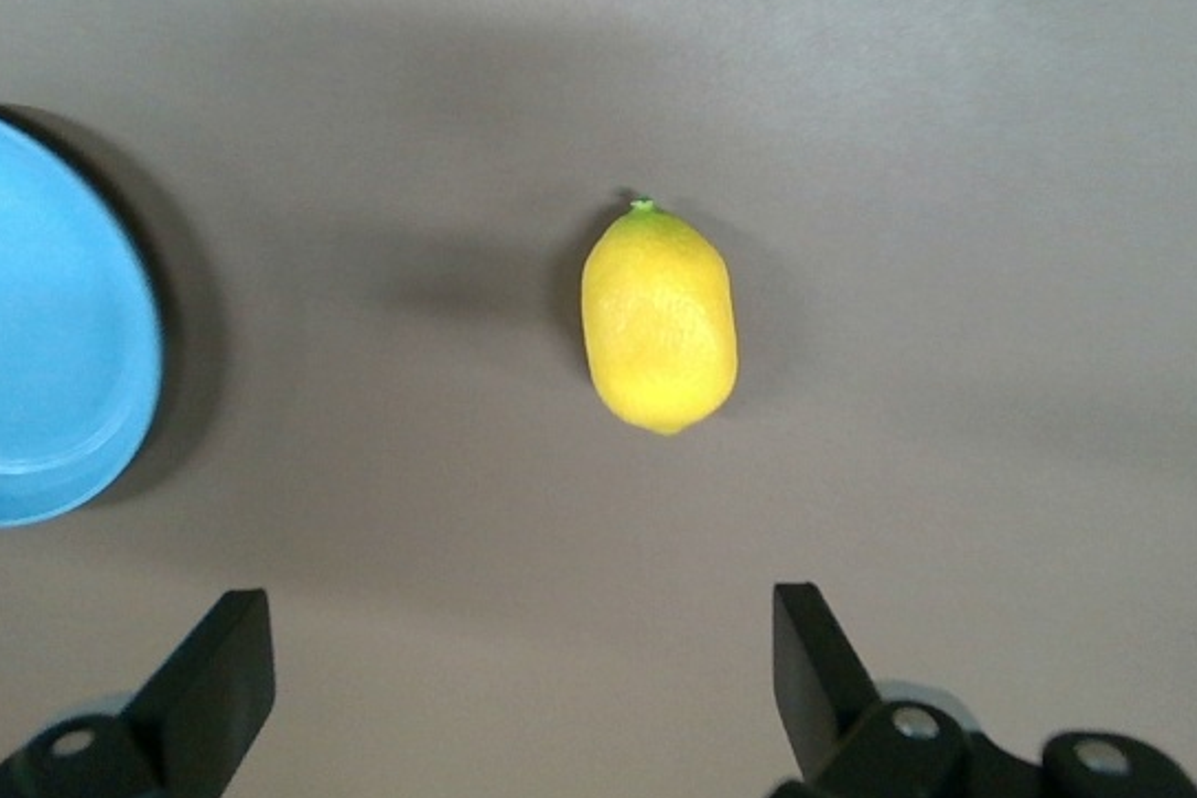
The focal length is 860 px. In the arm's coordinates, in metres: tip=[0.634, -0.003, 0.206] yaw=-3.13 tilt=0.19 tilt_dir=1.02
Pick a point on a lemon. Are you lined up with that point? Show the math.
Lemon: pixel (655, 287)
Going straight down, the gripper lands at: (590, 327)
Offset right in the image ≈ 0.024 m
Offset up in the image ≈ 0.017 m
Image right, in the arm's axes = (cos(yaw), sin(yaw)) = (cos(-3.13), sin(-3.13)) = (-1.000, -0.012)
Image up, in the arm's axes = (-sin(yaw), cos(yaw)) = (0.012, -1.000)
Move = offset right × image right + offset up × image up = 0.024 × (-1.000, -0.012) + 0.017 × (0.012, -1.000) = (-0.024, -0.017) m
Target = tip + move = (0.634, -0.003) + (-0.024, -0.017) = (0.610, -0.020) m
Distance to move = √((-0.024)² + (-0.017)²) = 0.029 m
Lined up (within 0.02 m)? 0.029 ≥ 0.02, so no
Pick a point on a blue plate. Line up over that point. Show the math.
Blue plate: pixel (14, 314)
Going straight down, the gripper lands at: (590, 327)
Offset right in the image ≈ -0.261 m
Offset up in the image ≈ -0.010 m
Image right, in the arm's axes = (cos(yaw), sin(yaw)) = (cos(-3.13), sin(-3.13)) = (-1.000, -0.012)
Image up, in the arm's axes = (-sin(yaw), cos(yaw)) = (0.012, -1.000)
Move = offset right × image right + offset up × image up = -0.261 × (-1.000, -0.012) + (-0.010) × (0.012, -1.000) = (0.261, 0.013) m
Target = tip + move = (0.634, -0.003) + (0.261, 0.013) = (0.895, 0.010) m
Distance to move = √(0.261² + 0.013²) = 0.261 m
Lined up before the move (within 0.02 m)? 0.261 ≥ 0.02, so no
